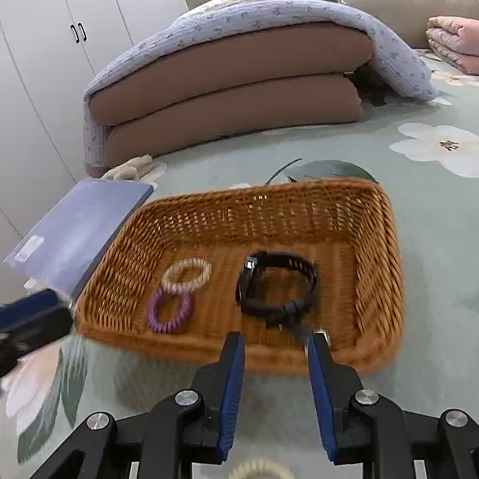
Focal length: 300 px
Query: Interpolating halfway from the black watch toward the lilac book, is the new point to the right or left of where you started?
Result: Left
Query: If the image were rotated 90 degrees counterclockwise, would the black watch be above or below the lilac book?
Result: Above
Query: After exchanging the positions of the lilac book and the black watch, would the camera see the black watch as the nearer of the two?
Result: No
Query: Someone says the black watch is nearer to the camera than the lilac book. Are they right?
Result: Yes
Query: If this photo were placed immediately to the left of another photo, would the brown wicker basket at <338, 225> be closer to the join than to this photo's outer edge?
Result: Yes
